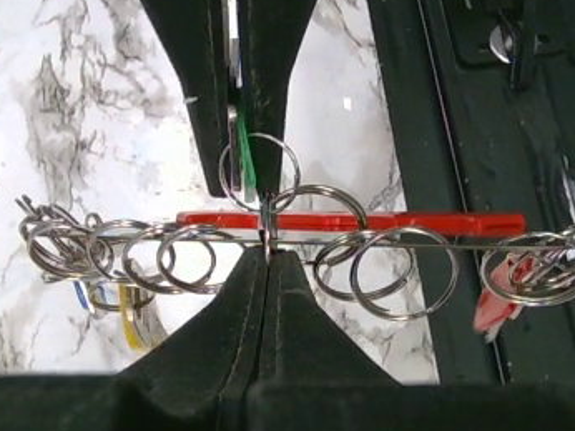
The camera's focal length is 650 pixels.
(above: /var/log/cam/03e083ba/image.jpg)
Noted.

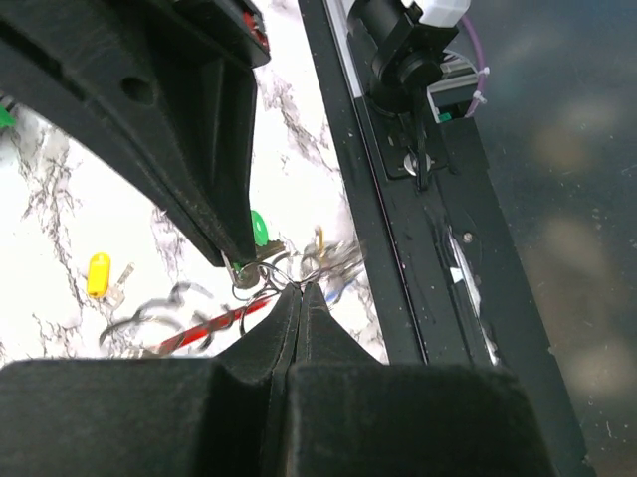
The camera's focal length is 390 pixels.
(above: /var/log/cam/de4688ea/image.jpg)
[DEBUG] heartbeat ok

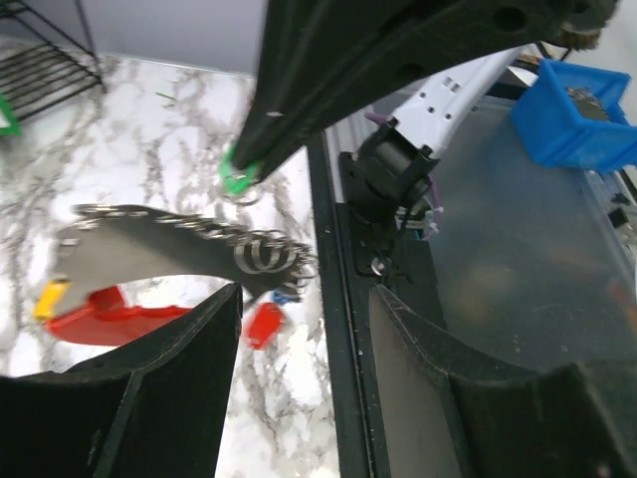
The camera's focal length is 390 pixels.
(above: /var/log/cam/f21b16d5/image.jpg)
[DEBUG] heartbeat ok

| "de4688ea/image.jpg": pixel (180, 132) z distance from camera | 4.8 inches |
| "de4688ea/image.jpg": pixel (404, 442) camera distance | 1.2 inches |
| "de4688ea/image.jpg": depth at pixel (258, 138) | 17.7 inches |
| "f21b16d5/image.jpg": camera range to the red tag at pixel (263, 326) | 11.4 inches |
